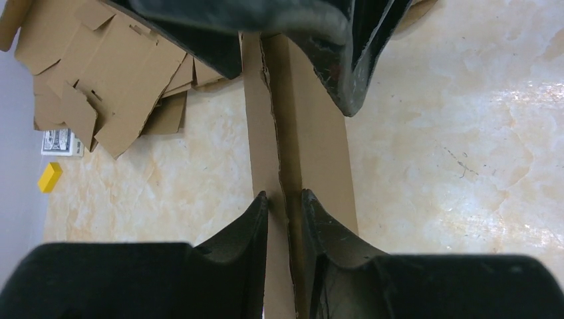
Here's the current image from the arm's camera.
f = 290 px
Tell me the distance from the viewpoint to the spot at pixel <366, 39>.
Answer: That's 0.099 m.
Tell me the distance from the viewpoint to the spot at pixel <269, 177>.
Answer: That's 0.149 m.
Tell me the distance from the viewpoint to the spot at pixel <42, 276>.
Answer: That's 0.031 m.
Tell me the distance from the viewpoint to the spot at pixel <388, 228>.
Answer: That's 0.255 m.
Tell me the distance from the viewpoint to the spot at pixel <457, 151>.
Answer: That's 0.236 m.
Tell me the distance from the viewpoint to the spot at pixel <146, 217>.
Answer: That's 0.388 m.
